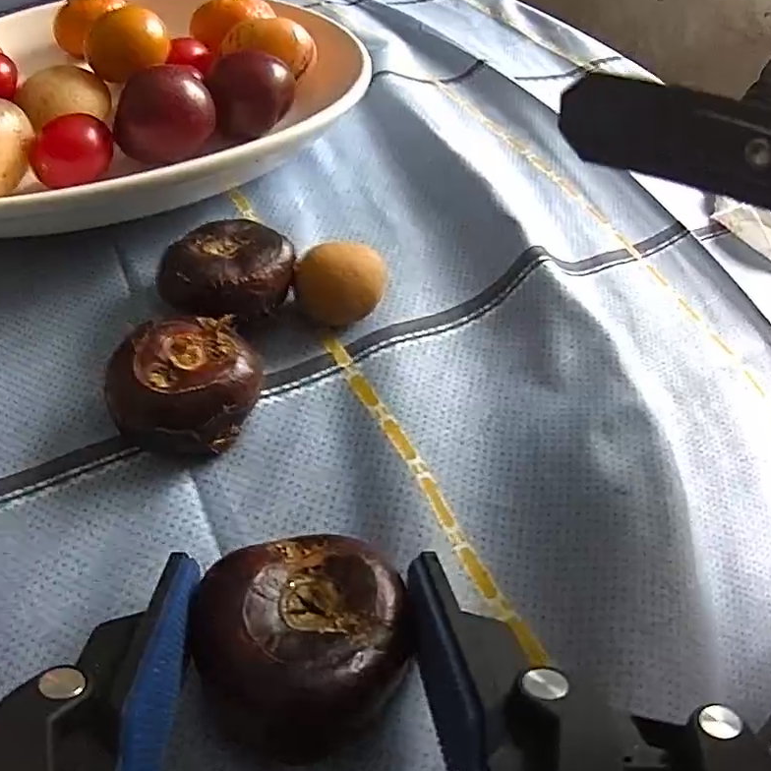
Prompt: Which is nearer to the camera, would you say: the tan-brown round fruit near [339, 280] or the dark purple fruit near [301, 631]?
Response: The dark purple fruit sits closer.

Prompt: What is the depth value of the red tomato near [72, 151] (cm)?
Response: Somewhere near 18.9 cm.

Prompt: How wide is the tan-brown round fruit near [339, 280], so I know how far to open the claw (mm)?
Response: Looks like 27 mm.

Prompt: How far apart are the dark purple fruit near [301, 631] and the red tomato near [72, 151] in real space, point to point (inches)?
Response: About 7.0 in apart.

